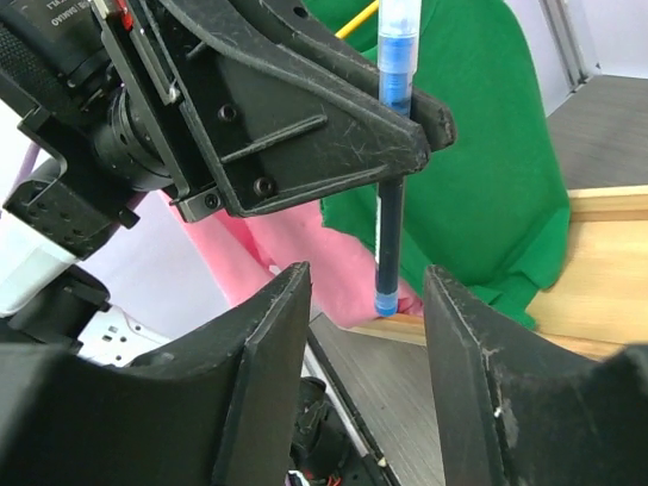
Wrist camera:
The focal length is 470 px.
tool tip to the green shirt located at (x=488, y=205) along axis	0.270 metres
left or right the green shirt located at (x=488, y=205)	Right
